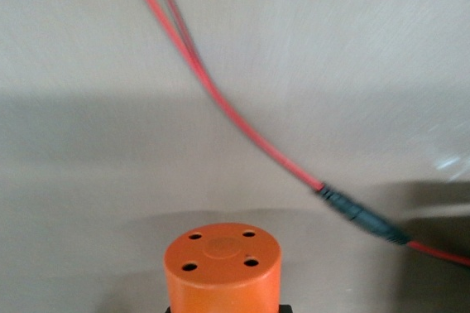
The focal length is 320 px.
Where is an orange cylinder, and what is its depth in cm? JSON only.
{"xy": [223, 267], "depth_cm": 11.7}
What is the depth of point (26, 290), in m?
0.181
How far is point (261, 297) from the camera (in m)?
0.115
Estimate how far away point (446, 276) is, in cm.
19.2
